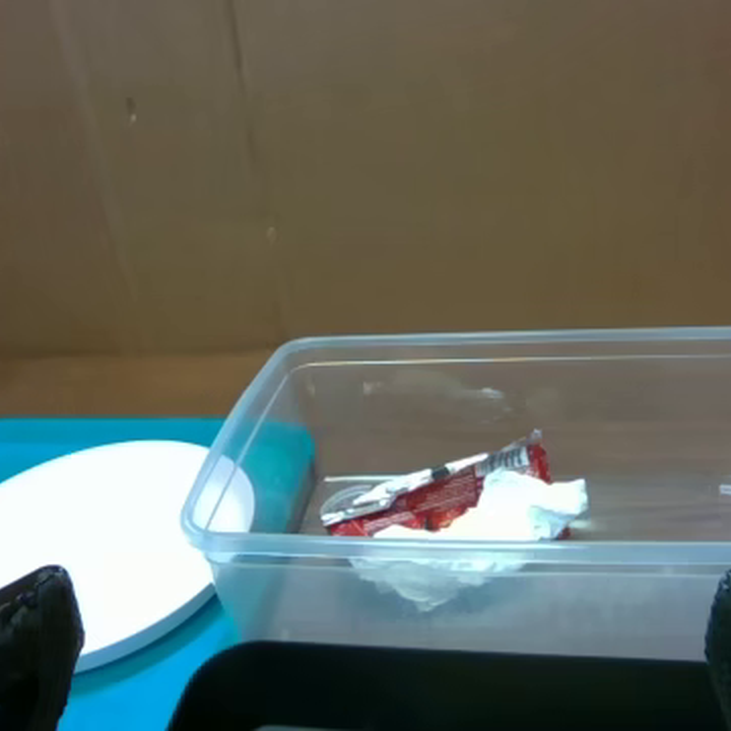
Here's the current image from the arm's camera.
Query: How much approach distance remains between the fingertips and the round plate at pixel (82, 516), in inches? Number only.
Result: 10.3
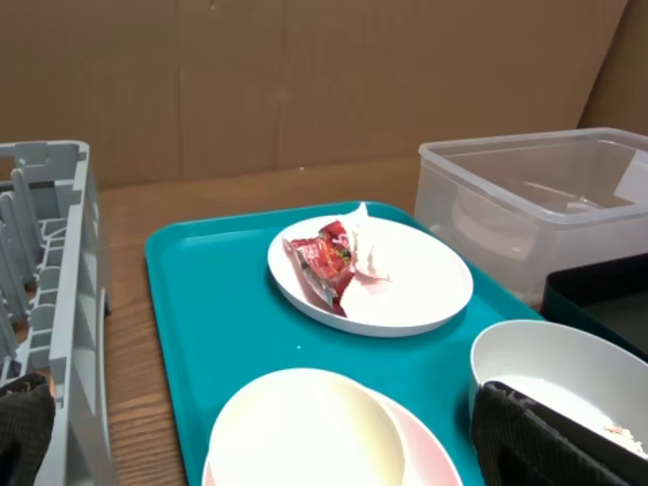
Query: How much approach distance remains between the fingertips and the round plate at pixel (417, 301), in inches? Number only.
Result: 9.9
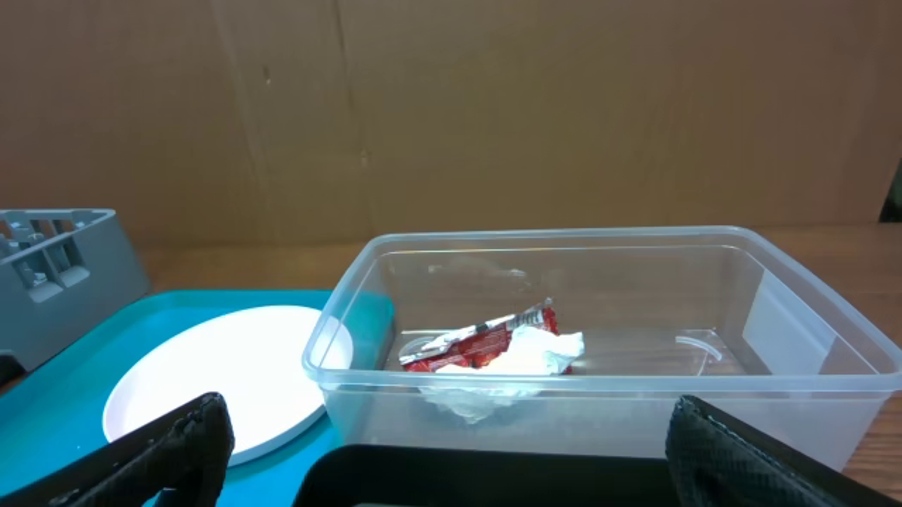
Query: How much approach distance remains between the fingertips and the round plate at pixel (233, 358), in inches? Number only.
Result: 10.3
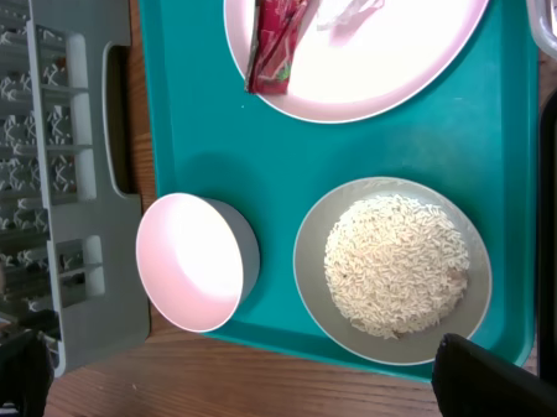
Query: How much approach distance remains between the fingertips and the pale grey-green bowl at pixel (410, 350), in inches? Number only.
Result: 5.1
